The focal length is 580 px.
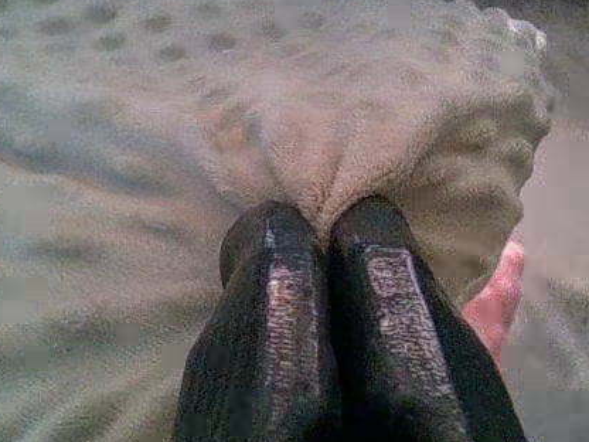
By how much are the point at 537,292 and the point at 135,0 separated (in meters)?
0.621

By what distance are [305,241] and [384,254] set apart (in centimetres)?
1.0

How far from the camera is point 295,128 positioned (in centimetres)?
10.6

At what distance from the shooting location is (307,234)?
0.078m

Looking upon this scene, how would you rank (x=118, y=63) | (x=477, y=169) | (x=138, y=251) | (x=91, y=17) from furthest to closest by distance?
(x=91, y=17) > (x=118, y=63) > (x=477, y=169) > (x=138, y=251)

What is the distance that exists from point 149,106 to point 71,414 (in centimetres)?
6.7

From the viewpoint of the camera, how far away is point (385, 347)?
63 millimetres

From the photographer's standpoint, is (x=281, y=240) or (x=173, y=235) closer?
(x=281, y=240)

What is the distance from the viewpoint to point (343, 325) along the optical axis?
0.070 metres

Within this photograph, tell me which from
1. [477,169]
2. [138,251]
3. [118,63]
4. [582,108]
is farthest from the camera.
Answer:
[582,108]

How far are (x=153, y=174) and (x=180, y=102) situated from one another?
22 millimetres

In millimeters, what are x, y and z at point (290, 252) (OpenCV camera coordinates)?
(0, 4, 73)

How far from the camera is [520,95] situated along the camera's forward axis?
5.99 inches

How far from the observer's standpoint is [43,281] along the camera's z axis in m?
0.106

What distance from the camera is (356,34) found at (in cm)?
20.7

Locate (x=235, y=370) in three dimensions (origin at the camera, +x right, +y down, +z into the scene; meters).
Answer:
(-0.006, 0.016, 0.062)

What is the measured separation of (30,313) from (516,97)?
124 millimetres

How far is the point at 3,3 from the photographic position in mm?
209

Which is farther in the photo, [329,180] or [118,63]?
[118,63]

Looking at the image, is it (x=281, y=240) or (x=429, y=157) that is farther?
(x=429, y=157)

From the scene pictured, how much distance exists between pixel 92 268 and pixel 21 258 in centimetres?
1.5

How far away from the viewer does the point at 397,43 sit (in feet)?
0.619

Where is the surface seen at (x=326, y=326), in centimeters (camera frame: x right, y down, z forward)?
(0.4, 1.2, 6.6)
